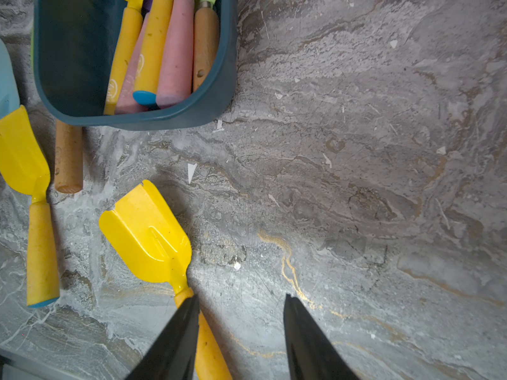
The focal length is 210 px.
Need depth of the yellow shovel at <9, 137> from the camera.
24.2 cm

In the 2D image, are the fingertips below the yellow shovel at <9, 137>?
yes

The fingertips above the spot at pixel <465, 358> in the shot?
yes

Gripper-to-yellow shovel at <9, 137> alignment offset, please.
left by 26.8 cm and up by 2.7 cm

